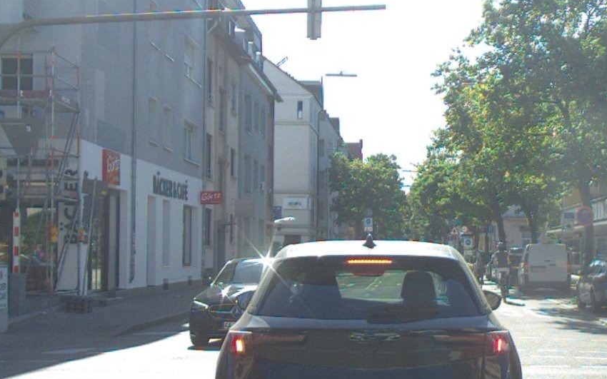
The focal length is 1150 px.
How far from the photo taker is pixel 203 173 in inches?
1744

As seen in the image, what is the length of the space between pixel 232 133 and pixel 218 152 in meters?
4.61

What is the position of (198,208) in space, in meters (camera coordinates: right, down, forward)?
(-3.86, 0.71, 43.58)

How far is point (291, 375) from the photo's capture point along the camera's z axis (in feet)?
20.4

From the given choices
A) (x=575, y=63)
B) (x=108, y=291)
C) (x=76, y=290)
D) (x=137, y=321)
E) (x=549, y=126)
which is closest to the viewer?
(x=137, y=321)

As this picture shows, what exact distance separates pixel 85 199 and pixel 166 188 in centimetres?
963

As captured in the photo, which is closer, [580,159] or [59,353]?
[59,353]

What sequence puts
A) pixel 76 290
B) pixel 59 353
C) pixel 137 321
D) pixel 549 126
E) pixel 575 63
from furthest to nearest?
pixel 549 126 → pixel 575 63 → pixel 76 290 → pixel 137 321 → pixel 59 353

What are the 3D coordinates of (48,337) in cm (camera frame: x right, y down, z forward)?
(-460, 257, 2134)

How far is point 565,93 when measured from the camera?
33.3m

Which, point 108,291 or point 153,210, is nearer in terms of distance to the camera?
point 108,291

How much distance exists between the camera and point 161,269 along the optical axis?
36.7m

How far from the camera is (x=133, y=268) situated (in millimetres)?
32900

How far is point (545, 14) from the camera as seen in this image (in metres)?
35.2

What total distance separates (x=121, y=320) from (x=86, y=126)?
5.27 metres

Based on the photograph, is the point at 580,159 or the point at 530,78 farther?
the point at 580,159

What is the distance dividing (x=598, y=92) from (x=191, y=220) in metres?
17.2

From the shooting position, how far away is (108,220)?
103 feet

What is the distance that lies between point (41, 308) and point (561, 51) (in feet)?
55.4

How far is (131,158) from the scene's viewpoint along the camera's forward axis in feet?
108

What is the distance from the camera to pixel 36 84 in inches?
1115

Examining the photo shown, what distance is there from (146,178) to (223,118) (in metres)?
16.0

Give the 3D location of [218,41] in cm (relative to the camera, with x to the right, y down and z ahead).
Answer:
(-343, -580, 4822)
